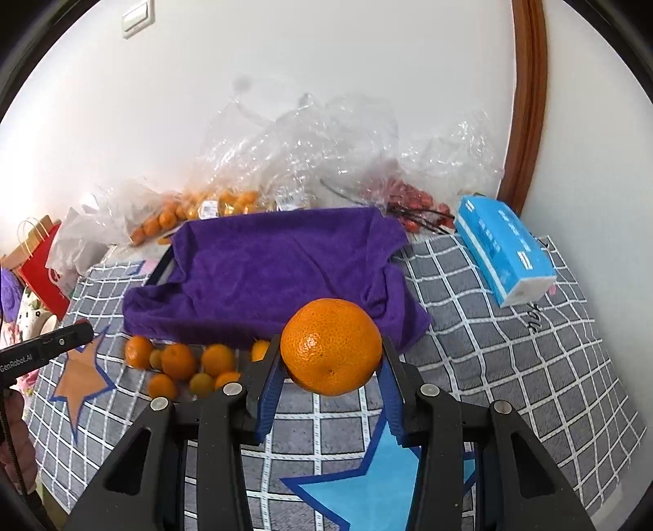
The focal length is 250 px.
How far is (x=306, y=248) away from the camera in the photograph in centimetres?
35.0

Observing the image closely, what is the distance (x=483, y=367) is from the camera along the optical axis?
7.91 inches

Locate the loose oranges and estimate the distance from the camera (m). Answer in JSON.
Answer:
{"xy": [180, 362], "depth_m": 0.211}

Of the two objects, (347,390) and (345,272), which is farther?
(345,272)

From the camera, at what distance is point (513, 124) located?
1.186ft

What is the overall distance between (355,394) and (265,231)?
272mm

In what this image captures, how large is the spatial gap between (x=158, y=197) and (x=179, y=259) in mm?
186

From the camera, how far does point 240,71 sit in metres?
0.323

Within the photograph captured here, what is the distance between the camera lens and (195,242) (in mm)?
370

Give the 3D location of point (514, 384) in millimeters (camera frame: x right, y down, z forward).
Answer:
(181, 106, 183)

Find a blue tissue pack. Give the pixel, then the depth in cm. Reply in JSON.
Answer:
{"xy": [504, 249], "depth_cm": 23.9}

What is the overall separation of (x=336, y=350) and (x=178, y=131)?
0.550 m

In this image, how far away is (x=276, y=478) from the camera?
15.2cm

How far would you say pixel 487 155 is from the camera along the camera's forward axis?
1.081 ft

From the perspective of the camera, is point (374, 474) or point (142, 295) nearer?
point (374, 474)

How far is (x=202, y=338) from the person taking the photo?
0.788 ft

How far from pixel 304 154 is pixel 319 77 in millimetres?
170

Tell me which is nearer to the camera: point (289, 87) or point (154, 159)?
point (289, 87)

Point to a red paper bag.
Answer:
[41,266]

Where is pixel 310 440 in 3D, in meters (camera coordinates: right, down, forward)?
(-0.017, 0.137, 0.180)
